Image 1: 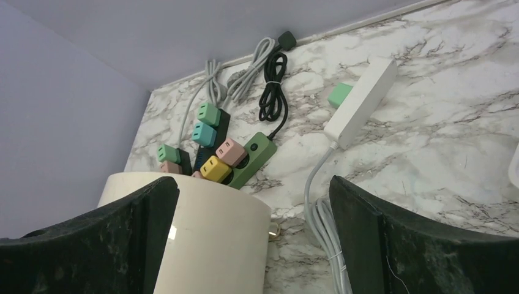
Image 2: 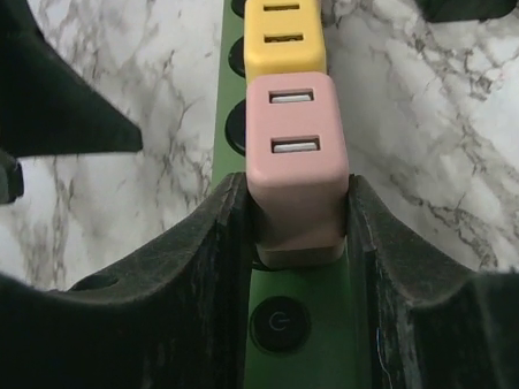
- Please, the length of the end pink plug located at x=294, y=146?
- About 5.7cm, I think.
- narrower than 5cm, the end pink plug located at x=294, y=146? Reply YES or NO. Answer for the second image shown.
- YES.
